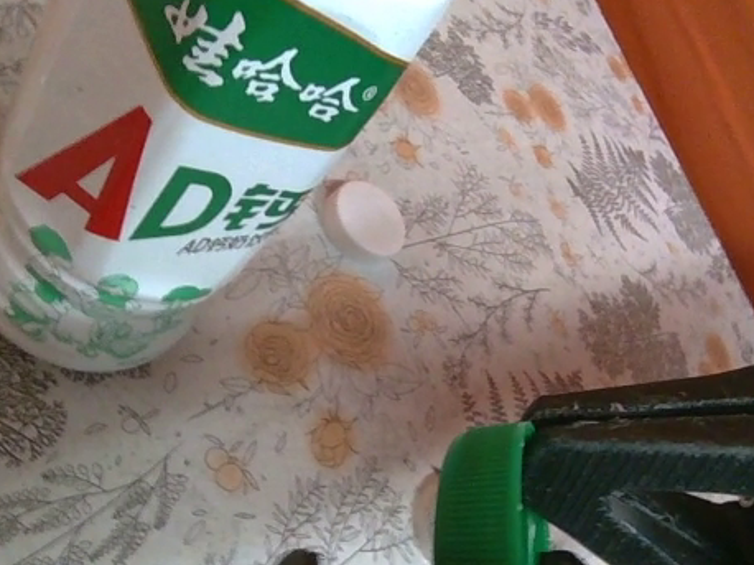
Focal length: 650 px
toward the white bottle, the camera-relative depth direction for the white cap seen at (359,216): closer
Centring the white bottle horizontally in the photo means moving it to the right.
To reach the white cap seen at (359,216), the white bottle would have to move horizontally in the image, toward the right.
